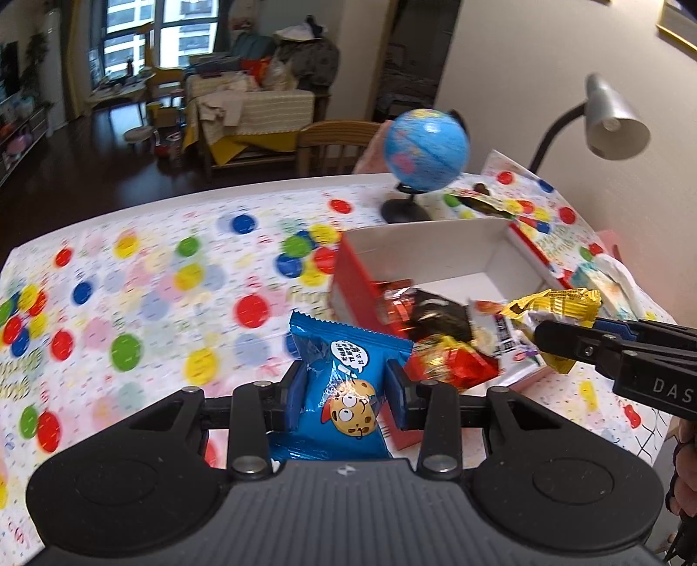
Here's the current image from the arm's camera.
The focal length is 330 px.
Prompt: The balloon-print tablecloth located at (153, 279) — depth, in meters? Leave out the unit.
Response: 0.391

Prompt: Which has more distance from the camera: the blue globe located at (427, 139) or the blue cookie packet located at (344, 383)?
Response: blue globe

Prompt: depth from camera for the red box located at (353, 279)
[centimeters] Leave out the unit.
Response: 32.8

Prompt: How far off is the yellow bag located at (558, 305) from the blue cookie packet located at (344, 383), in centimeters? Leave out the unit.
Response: 12.8

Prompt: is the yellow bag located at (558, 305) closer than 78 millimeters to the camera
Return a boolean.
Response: false

